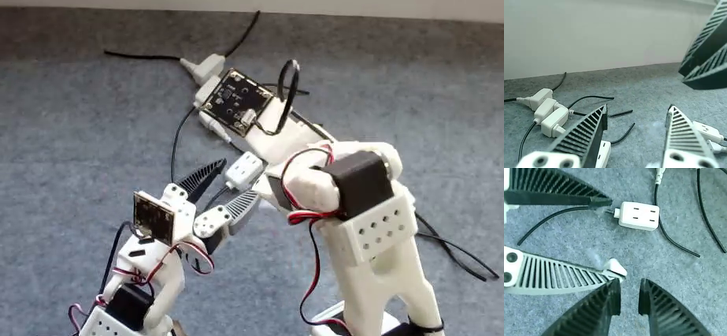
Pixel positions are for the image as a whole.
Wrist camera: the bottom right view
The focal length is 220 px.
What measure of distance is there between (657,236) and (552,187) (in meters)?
0.193

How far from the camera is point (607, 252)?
0.295 meters

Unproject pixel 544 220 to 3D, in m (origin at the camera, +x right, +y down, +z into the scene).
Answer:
(-0.084, -0.038, 0.279)

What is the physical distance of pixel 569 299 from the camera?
0.288 m

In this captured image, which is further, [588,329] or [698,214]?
[698,214]

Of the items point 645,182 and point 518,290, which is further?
point 645,182

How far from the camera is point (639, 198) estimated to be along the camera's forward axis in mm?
300

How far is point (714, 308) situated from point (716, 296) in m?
0.018

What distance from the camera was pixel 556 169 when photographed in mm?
144

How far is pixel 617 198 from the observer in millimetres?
295

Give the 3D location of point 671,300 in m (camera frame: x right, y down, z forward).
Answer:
(0.026, 0.023, 0.106)

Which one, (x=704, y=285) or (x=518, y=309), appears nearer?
(x=518, y=309)

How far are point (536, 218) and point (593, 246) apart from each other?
74 mm

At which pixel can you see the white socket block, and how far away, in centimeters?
(638,216), 27.9 centimeters

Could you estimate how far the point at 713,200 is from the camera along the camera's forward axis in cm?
31.7

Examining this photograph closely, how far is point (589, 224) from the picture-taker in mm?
291

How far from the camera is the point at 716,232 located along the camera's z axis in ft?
1.043

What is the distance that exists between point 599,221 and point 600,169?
6.7 centimetres
